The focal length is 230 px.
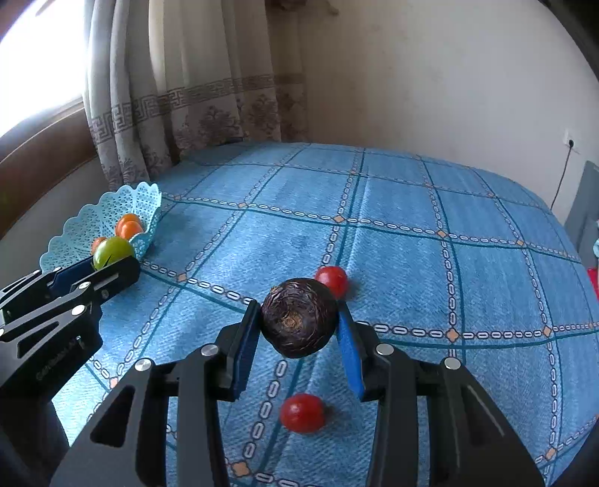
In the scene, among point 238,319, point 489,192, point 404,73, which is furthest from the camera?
point 404,73

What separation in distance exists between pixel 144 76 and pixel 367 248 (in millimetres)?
479

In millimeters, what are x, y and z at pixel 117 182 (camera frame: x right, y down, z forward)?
(-321, -115, 308)

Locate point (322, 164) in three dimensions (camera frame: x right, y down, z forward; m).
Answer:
(0.043, -0.144, 0.383)

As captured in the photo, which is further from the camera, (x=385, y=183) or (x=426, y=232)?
(x=385, y=183)

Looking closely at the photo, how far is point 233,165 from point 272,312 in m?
0.366

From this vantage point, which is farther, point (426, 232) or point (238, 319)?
point (426, 232)

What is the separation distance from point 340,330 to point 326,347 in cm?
6.3

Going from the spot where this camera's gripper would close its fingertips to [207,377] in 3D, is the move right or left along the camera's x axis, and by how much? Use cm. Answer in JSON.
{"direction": "left", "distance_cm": 3.1}

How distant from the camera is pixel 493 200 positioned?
0.275 metres

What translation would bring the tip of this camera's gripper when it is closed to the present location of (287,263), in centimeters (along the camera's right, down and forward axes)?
(-1.1, -2.1, 9.3)

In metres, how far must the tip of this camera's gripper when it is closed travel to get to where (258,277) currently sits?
0.090

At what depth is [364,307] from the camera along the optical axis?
180 millimetres

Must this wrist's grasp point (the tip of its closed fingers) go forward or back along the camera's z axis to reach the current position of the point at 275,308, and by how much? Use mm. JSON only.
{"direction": "back", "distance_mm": 19}

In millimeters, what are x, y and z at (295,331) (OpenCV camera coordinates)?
(-1, 40, 105)

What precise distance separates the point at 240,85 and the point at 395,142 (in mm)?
746

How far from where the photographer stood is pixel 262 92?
638mm

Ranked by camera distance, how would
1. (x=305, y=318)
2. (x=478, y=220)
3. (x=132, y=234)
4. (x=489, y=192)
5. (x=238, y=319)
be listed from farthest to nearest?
(x=489, y=192) → (x=478, y=220) → (x=132, y=234) → (x=238, y=319) → (x=305, y=318)

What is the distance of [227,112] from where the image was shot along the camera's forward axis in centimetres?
54.2

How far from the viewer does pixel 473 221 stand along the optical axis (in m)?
0.244

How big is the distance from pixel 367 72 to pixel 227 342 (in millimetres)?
1126

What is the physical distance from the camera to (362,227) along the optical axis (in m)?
0.252

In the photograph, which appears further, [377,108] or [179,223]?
[377,108]

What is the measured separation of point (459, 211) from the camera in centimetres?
26.2

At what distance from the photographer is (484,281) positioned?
0.178 m

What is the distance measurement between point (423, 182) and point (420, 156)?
0.137 metres

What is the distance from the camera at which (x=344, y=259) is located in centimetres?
22.1
